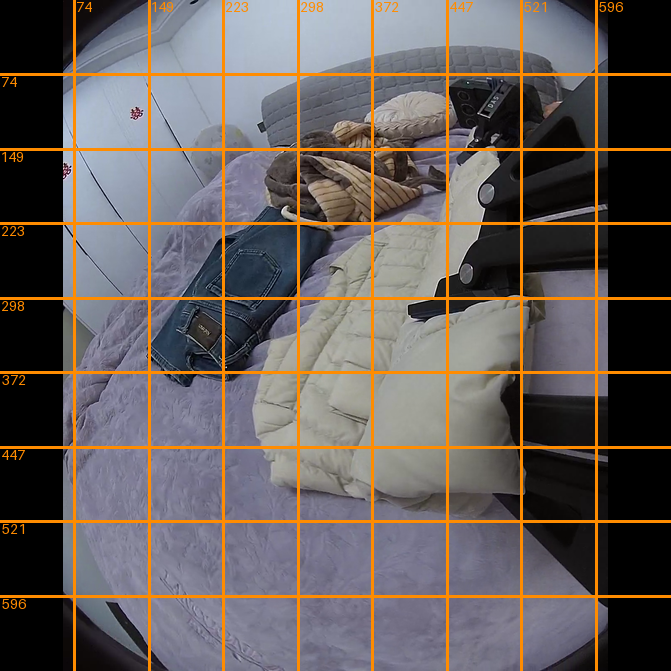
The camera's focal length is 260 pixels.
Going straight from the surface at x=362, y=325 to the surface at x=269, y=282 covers 24.4 cm.
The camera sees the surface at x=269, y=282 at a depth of 47.6 cm.
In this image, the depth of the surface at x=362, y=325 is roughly 32.5 cm.
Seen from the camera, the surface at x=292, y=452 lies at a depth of 25.2 cm.
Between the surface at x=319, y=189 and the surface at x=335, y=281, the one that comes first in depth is the surface at x=335, y=281.
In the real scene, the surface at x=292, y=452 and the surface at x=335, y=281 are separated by 27.7 cm, point to point.
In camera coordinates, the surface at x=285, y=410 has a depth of 29.3 cm.
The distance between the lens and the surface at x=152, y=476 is 30.8 cm.
